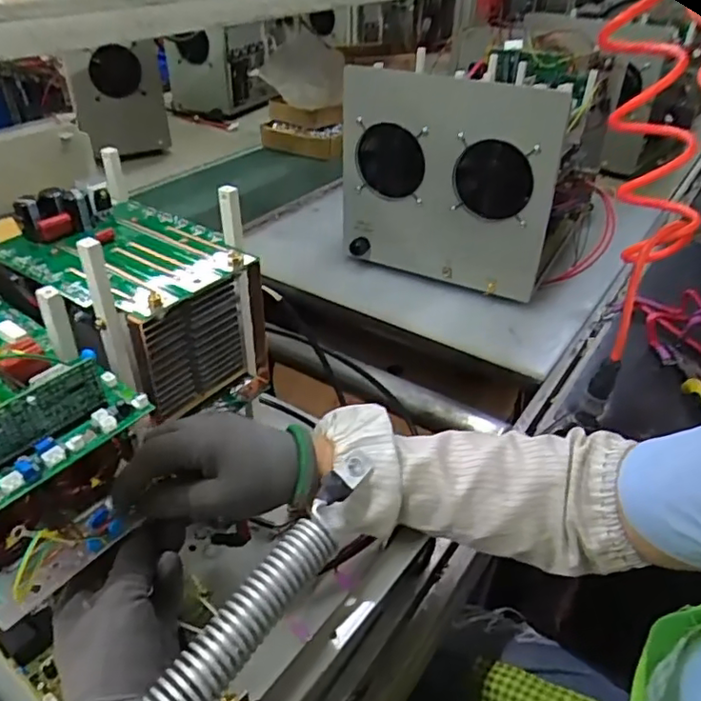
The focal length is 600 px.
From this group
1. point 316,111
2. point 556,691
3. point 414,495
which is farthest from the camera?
point 316,111

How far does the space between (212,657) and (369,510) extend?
0.475ft

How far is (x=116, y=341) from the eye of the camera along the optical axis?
446 millimetres

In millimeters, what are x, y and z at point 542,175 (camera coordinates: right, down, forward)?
(255, -232, 799)

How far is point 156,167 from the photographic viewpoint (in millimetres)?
1423

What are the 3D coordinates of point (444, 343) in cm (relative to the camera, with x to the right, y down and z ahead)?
(13.7, -1.0, 87.8)

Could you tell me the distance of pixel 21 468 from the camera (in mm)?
317

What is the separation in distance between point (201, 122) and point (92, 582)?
1.567 metres

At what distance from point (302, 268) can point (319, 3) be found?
553mm

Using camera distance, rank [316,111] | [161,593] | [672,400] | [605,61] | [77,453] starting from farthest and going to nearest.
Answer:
[316,111]
[605,61]
[672,400]
[161,593]
[77,453]

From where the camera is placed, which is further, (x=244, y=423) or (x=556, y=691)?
(x=556, y=691)

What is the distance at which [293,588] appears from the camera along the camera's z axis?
366mm

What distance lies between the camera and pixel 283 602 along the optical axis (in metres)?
0.360

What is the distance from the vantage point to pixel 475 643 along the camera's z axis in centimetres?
65.4

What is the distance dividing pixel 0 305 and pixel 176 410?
0.160 meters

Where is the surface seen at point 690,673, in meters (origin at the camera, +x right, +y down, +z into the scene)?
(0.168, 0.160, 0.297)

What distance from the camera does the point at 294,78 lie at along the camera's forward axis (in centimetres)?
141.9

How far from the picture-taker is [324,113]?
1.472 meters

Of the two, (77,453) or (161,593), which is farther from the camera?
(161,593)

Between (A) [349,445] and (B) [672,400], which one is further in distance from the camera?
(B) [672,400]

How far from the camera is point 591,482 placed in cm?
42.2

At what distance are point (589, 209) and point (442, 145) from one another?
0.460 m

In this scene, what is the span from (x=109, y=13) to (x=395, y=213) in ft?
1.572
